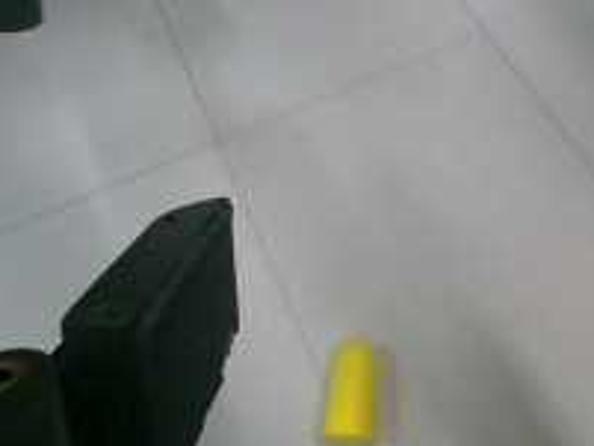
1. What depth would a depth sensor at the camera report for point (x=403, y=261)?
0.171 metres.
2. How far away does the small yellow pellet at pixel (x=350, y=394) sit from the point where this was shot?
0.146 metres.
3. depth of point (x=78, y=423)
0.072 metres.
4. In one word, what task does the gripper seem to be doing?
Grasping
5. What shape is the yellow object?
It is a short cylinder with a rounded end.
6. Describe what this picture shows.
A dark gripper finger reaches over a pale tiled surface where a small yellow object with a rounded end lies near the bottom edge.
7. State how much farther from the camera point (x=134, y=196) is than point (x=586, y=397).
0.051 metres.
